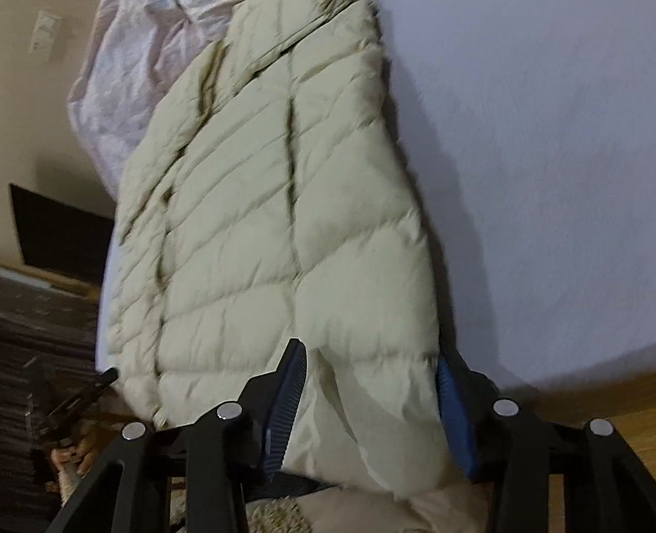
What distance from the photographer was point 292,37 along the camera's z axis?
224mm

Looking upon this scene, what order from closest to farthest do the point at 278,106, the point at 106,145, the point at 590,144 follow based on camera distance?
1. the point at 590,144
2. the point at 278,106
3. the point at 106,145

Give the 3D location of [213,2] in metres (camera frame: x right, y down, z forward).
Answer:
(-0.194, -0.408, 0.379)

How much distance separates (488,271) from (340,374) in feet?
0.216

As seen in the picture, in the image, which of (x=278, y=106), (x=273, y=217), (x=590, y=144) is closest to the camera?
(x=590, y=144)

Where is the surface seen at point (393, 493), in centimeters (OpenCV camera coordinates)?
(2.1, 8.0, 9.6)

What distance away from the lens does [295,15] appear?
0.727 ft

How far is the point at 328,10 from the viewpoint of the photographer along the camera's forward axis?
0.661 ft

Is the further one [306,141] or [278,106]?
[278,106]

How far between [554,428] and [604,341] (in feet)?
0.128

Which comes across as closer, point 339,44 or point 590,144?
point 590,144

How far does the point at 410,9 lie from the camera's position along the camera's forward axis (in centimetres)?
18.2

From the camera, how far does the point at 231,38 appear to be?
14.40 inches

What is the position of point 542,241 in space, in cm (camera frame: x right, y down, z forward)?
(7.5, -0.9, 9.9)

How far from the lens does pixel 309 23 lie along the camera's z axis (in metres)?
0.211

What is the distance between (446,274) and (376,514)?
98 millimetres

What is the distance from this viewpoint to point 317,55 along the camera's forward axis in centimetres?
19.7

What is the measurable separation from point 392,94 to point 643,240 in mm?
149

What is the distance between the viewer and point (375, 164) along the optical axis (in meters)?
0.123

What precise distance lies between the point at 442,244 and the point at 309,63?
16.3 cm

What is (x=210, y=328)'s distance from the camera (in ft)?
0.603

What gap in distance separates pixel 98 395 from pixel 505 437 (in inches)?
19.64

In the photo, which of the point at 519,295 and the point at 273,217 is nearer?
the point at 519,295
